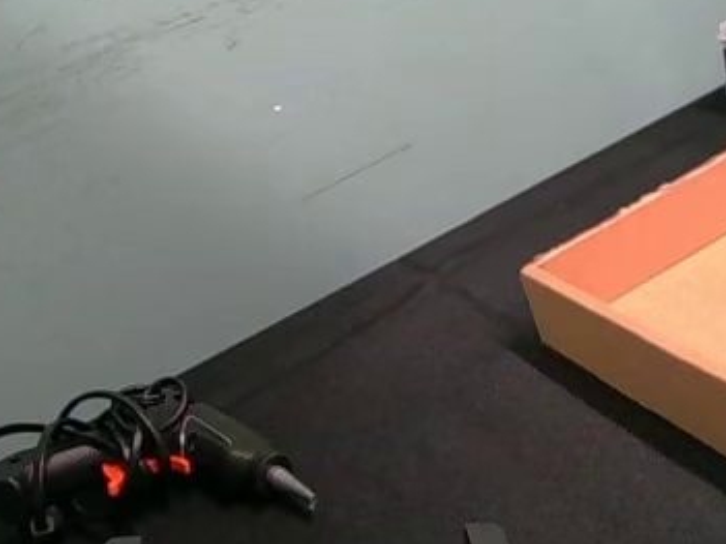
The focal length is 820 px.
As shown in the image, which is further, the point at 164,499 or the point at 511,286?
the point at 511,286

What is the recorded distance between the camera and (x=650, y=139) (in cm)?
52.1

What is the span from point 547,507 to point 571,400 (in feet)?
0.19

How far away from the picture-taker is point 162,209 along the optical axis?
0.70 metres

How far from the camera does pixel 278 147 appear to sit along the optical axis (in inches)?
28.65

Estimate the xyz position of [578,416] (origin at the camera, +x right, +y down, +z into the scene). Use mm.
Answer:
(84, 57, 337)

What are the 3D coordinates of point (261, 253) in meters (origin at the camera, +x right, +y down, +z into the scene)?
(-0.095, -0.018, 0.756)

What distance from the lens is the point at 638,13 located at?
0.83 meters

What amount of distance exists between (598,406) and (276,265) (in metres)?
0.47

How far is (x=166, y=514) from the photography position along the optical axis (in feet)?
1.17

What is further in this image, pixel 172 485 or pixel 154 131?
pixel 154 131

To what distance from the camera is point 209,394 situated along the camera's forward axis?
43.1 cm

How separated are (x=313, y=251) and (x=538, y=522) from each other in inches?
19.91

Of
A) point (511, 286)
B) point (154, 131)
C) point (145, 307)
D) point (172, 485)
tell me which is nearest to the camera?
point (172, 485)

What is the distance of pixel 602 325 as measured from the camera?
1.068 feet

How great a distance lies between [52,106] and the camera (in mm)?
637

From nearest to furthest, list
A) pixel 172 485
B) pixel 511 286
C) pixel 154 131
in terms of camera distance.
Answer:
pixel 172 485, pixel 511 286, pixel 154 131

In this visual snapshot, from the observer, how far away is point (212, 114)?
27.28 inches

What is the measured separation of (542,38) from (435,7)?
122 millimetres

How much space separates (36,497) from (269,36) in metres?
0.47

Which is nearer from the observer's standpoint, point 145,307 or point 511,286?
point 511,286

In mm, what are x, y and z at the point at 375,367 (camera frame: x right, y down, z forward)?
(5, 46, 406)

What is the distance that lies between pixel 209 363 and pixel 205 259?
0.29m
